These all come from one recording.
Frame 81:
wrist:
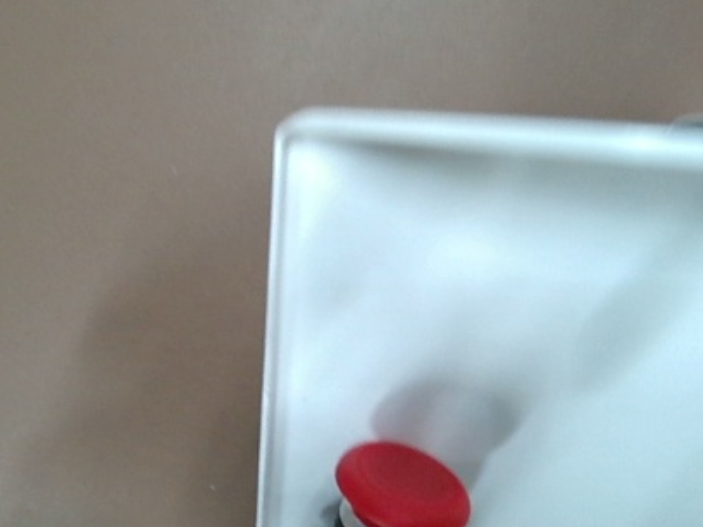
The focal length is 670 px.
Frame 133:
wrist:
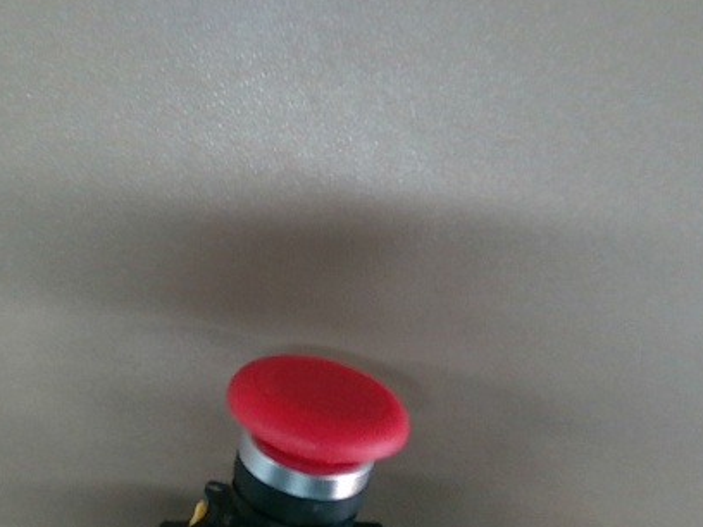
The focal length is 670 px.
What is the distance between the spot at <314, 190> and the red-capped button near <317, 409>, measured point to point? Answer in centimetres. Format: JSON {"result_cm": 6.0}
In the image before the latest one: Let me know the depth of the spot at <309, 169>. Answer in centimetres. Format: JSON {"result_cm": 18.4}
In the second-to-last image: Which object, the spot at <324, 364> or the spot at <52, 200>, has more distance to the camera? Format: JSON {"result": "spot at <52, 200>"}
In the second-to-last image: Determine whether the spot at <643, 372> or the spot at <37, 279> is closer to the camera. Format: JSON {"result": "spot at <643, 372>"}
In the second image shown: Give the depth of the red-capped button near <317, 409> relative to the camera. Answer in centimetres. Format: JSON {"result_cm": 13.9}
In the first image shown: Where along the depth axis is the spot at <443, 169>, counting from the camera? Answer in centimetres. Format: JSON {"result_cm": 17.8}
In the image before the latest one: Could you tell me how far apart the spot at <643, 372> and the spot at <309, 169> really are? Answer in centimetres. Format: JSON {"result_cm": 10.5}
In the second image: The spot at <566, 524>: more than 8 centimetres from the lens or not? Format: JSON {"result": true}
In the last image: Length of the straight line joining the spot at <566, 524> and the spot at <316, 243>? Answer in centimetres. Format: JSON {"result_cm": 10.6}
